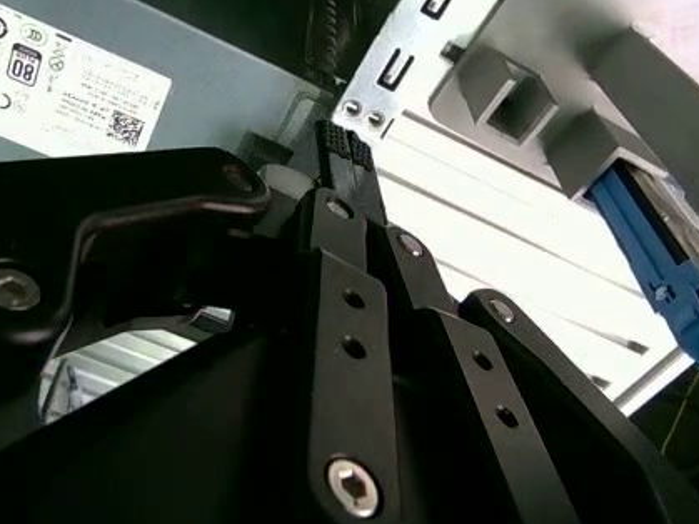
measured depth of the point at (643, 67): 31.6 cm
more distant: the point at (684, 94) or the point at (449, 95): the point at (449, 95)
camera range to the point at (371, 224): 13.2 cm
the point at (182, 80) depth: 18.9 cm
the point at (184, 364) camera distance: 8.2 cm
the point at (541, 493) z-depth: 7.7 cm
